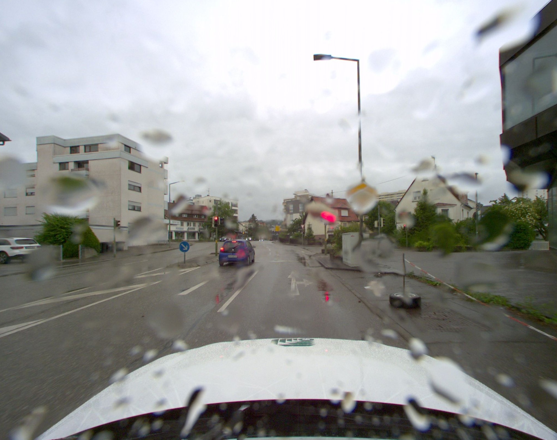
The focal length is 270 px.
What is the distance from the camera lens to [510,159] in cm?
855

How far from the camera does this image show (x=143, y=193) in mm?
40394

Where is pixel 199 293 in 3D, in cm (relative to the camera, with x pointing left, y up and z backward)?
(213, -201, -729)

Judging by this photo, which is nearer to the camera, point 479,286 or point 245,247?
point 479,286

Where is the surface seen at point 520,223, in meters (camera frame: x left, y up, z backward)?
(-24.92, -0.32, -26.33)

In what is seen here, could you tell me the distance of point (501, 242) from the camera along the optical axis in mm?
27612

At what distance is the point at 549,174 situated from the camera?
9699mm

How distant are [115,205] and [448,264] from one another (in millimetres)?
38491

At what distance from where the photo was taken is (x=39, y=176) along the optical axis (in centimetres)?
3951

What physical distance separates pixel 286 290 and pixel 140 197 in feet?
127

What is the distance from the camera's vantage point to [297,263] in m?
15.0

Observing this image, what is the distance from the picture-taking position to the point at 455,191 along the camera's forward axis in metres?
34.2

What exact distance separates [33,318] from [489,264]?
13.4 metres

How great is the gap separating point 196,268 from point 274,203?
65.4 meters

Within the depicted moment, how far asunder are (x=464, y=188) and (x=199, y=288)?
132 feet

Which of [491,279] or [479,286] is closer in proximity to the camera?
[479,286]

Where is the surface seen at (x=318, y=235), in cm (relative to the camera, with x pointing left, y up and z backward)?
(-775, -289, -4968)

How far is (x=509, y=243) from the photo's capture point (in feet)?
89.0

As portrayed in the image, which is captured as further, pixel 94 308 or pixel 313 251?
pixel 313 251

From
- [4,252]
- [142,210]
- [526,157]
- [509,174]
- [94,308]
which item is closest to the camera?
[94,308]

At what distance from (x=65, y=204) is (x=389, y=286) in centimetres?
4497

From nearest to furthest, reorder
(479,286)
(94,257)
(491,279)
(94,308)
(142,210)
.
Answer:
1. (94,308)
2. (479,286)
3. (491,279)
4. (94,257)
5. (142,210)

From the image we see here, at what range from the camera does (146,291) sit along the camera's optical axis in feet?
26.0
